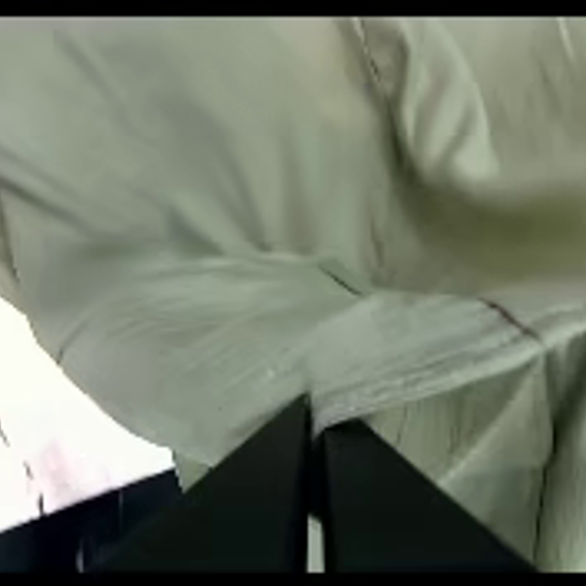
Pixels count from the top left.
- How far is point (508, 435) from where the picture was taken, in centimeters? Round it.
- Estimated at 34 centimeters.
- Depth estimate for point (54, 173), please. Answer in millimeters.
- About 262 millimeters.
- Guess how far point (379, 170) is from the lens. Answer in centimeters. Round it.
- That's 30 centimeters.
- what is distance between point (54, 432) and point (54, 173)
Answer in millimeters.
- Straight line: 103 millimeters.
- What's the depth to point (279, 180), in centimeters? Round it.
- Maybe 29 centimeters.
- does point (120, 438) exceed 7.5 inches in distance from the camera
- Yes.
